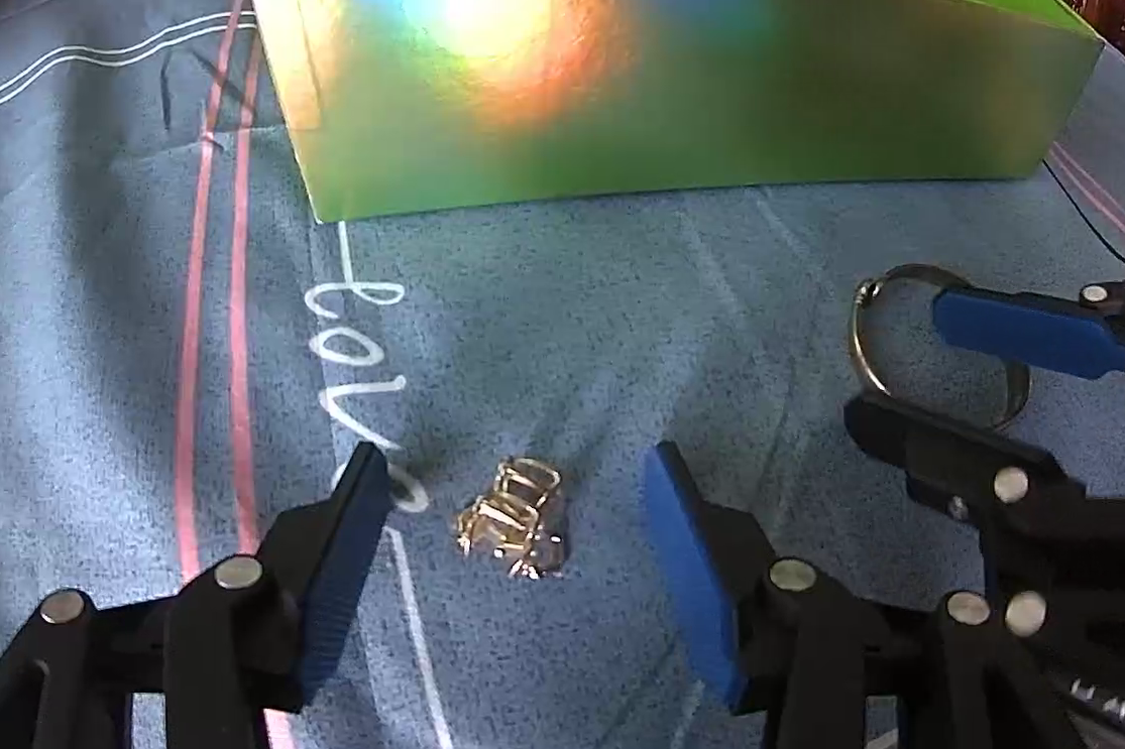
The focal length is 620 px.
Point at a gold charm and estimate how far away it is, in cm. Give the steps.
Position in the image: (515, 520)
Opposite edges: (457, 518), (561, 518)
Size in the image = 561 − 457 = 104 px
Actual size ≈ 2.1 cm
Depth = focal length × actual size / size in the image = 620 × 2.1 / 104 = 12.5 cm
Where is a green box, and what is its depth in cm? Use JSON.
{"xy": [459, 42], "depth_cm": 12.8}
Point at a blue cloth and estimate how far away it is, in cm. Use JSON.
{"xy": [55, 334], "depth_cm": 14.5}
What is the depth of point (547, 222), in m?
0.170
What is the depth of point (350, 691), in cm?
9.9
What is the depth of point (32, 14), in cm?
29.3
